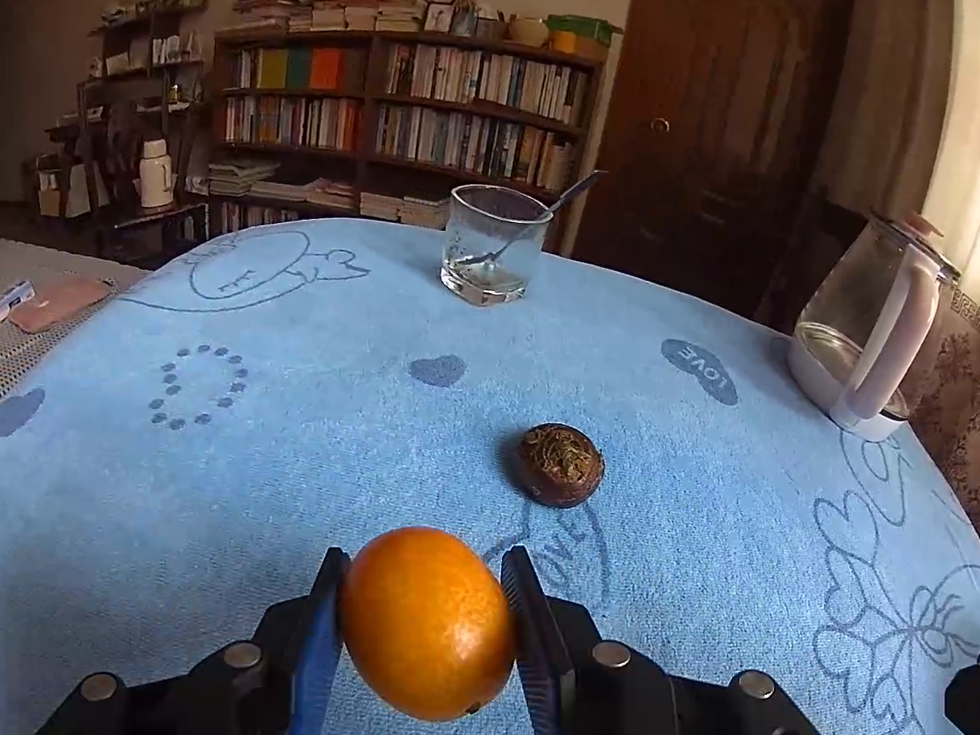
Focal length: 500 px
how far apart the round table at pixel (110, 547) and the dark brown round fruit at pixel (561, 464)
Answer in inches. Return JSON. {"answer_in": 7.4}
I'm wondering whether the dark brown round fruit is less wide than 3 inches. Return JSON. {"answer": true}
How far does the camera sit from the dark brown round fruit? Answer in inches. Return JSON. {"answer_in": 8.2}
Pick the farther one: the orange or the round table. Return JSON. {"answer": "round table"}
